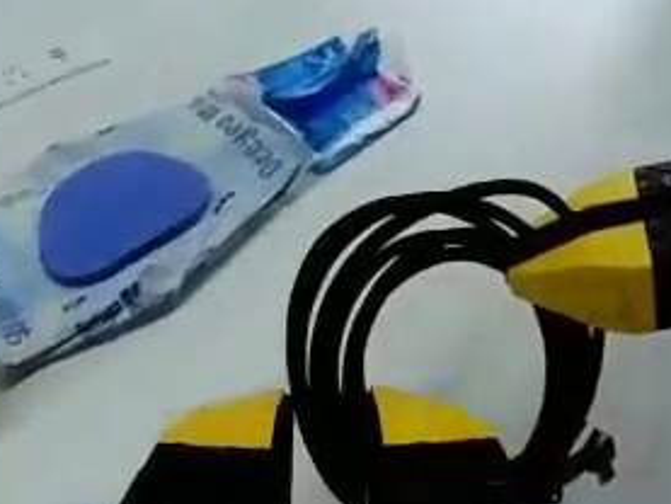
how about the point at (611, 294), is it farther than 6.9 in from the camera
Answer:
no
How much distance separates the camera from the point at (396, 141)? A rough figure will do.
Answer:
~15 in
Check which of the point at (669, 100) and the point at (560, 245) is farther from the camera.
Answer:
the point at (669, 100)
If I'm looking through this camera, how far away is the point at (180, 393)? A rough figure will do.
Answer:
~9 in
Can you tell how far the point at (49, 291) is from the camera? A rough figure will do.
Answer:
~9 in
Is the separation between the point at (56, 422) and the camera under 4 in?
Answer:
no
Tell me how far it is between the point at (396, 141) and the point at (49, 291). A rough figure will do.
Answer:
~10 in
